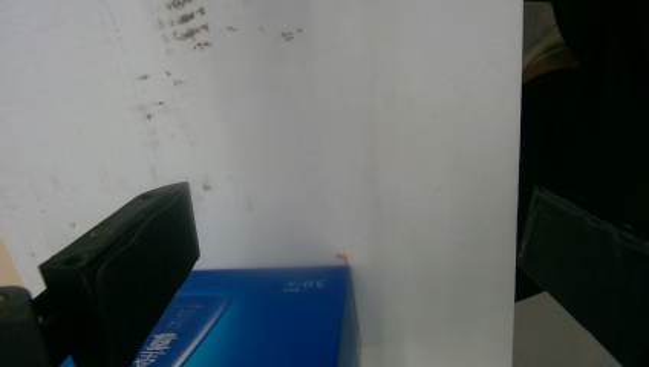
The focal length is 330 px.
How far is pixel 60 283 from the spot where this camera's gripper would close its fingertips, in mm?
80

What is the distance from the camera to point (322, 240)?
0.967 ft

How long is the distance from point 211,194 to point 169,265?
0.224m

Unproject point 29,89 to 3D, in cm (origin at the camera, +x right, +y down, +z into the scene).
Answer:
(-25.7, -8.2, 28.7)

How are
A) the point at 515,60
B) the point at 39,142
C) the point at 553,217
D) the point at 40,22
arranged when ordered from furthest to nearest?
the point at 39,142, the point at 40,22, the point at 515,60, the point at 553,217

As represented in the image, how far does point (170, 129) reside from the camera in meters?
0.281

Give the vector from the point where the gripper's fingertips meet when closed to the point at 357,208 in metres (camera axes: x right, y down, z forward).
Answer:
(0.018, 0.013, 0.167)

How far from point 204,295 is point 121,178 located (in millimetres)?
133

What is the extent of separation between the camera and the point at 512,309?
0.956 feet

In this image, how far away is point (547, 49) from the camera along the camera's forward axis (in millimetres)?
571

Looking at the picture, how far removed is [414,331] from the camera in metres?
0.312

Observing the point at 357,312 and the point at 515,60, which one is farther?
the point at 357,312

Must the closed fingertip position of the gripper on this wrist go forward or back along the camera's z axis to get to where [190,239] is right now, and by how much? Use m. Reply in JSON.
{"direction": "back", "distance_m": 0.023}

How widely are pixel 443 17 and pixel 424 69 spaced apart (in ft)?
0.117

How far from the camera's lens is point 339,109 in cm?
25.7

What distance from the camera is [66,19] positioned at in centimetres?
26.4

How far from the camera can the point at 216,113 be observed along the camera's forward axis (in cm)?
27.1

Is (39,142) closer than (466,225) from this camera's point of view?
No

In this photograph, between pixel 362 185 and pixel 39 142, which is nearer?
pixel 362 185

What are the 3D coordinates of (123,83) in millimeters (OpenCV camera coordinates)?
(-167, -84, 274)

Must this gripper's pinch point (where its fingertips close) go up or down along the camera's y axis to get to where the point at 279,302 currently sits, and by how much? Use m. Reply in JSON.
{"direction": "down", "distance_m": 0.084}

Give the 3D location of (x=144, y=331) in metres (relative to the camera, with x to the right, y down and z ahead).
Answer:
(-0.039, 0.032, 0.071)

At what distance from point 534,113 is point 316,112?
33.0 centimetres

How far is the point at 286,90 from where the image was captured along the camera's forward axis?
0.258 meters

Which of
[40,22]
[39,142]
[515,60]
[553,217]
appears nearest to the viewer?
[553,217]

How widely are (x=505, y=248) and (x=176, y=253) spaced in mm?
270

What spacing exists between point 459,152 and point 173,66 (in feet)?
0.771
